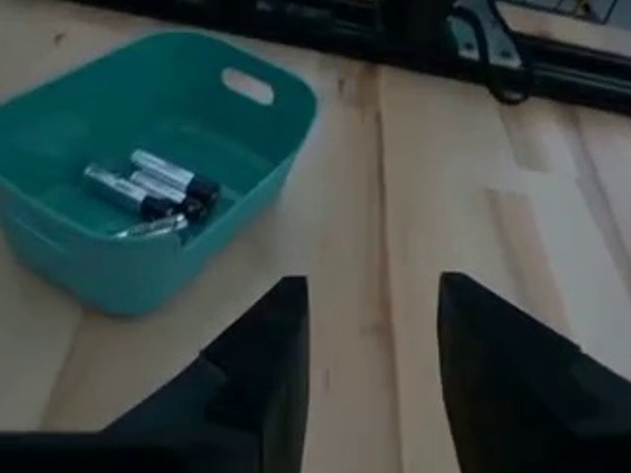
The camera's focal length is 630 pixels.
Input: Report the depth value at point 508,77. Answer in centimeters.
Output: Roughly 47.8 cm.
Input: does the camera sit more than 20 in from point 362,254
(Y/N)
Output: N.
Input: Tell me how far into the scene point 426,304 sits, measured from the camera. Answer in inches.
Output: Roughly 12.2 in.
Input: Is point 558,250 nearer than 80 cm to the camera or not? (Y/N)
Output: Y.
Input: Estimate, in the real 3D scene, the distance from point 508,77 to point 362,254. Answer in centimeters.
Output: Roughly 23.6 cm.
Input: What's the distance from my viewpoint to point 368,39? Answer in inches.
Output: Roughly 18.3 in.
